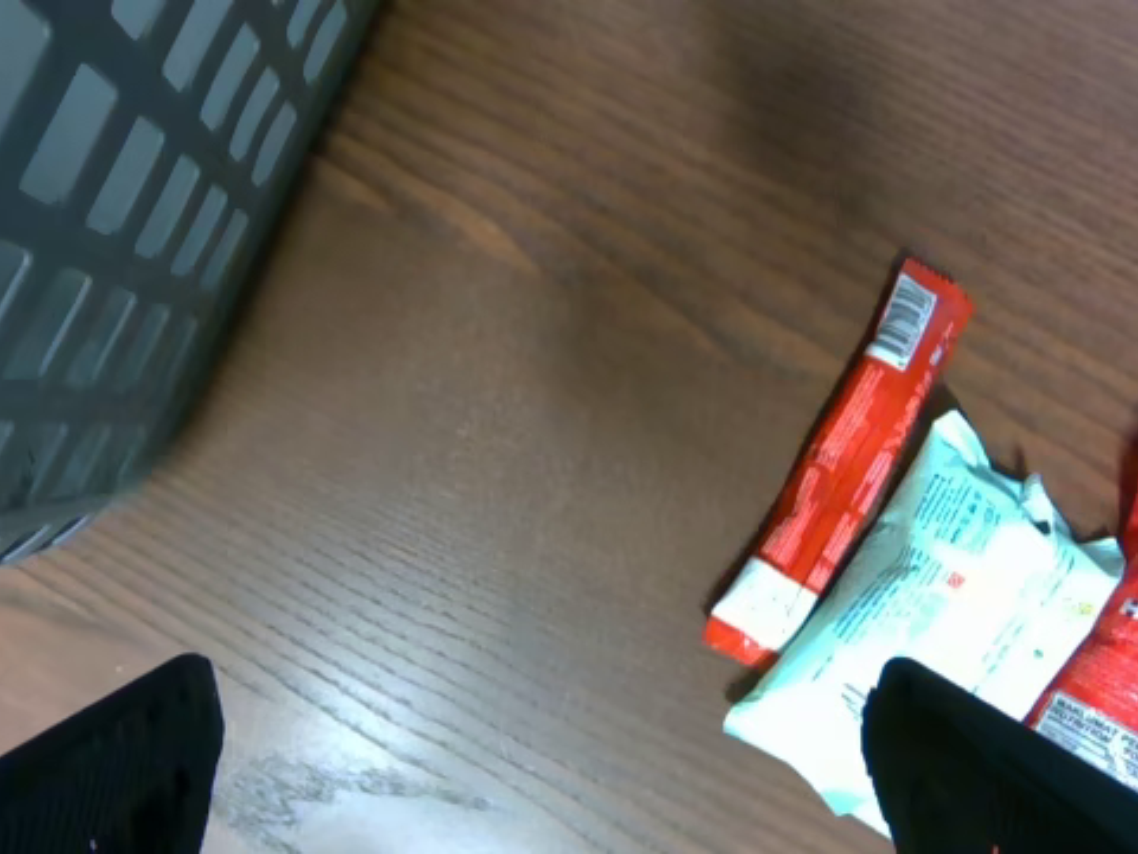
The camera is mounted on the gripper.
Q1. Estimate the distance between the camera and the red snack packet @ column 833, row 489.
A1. I'd say 268 millimetres.

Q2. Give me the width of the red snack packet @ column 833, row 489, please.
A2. It's about 29 millimetres across.

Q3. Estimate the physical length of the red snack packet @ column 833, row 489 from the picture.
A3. My estimate is 155 millimetres.

